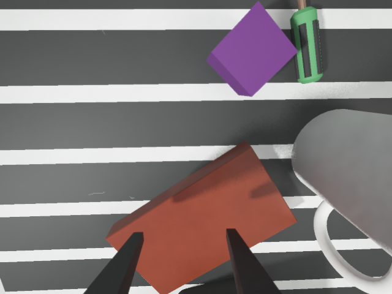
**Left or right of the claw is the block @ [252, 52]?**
right

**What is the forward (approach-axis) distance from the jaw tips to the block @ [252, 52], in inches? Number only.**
0.5

